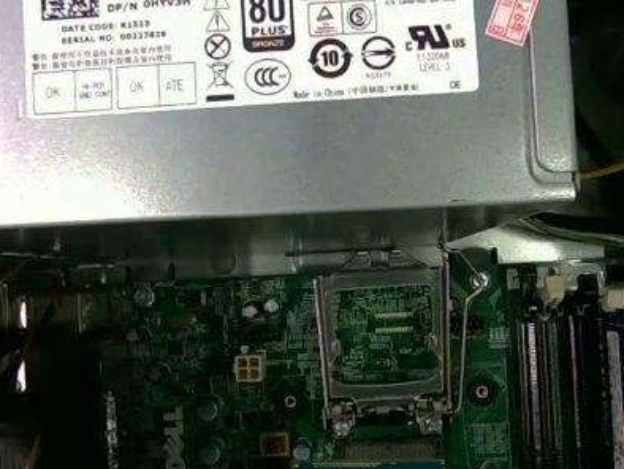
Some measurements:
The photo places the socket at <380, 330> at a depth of 24.4 centimetres.
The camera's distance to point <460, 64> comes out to 10.7 centimetres.
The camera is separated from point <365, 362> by 24.3 centimetres.
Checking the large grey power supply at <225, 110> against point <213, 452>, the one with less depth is the large grey power supply at <225, 110>.
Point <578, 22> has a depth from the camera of 25.9 centimetres.
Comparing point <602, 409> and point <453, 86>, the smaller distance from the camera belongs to point <453, 86>.
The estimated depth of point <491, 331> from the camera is 24.3 centimetres.
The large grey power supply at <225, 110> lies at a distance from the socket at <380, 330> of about 15.4 centimetres.
